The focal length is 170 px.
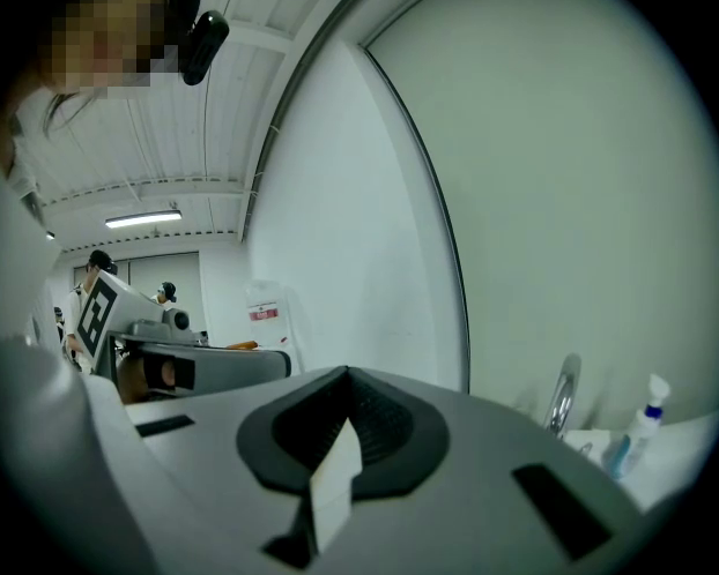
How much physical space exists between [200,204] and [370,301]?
3264 mm

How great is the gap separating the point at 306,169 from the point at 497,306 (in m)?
1.020

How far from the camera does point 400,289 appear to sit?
44.4cm

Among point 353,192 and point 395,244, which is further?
point 353,192

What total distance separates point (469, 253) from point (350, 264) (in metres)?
0.371

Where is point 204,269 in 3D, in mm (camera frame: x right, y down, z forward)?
(-3319, -372, 2987)

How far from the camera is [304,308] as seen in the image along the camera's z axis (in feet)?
3.192

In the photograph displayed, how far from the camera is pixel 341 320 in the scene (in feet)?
2.235

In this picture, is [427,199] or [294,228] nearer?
[427,199]

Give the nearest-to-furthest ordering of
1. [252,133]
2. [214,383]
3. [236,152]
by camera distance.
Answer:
[214,383], [252,133], [236,152]

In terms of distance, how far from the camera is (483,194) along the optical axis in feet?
1.213

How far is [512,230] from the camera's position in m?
0.333

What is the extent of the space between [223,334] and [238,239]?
2096 mm

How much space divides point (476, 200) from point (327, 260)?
1.858ft

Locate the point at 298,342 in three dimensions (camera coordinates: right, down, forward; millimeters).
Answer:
(-413, 377, 1131)

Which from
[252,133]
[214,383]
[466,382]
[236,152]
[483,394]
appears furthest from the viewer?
[236,152]

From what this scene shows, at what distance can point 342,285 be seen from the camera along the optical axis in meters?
0.647

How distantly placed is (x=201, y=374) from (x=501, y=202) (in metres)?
0.588

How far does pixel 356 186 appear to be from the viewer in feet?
1.726

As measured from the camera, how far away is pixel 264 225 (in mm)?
1727

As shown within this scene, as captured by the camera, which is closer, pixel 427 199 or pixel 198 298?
pixel 427 199

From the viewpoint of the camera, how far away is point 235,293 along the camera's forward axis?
326.4 centimetres

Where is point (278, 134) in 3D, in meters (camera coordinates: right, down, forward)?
(-0.759, -1.439, 1.228)
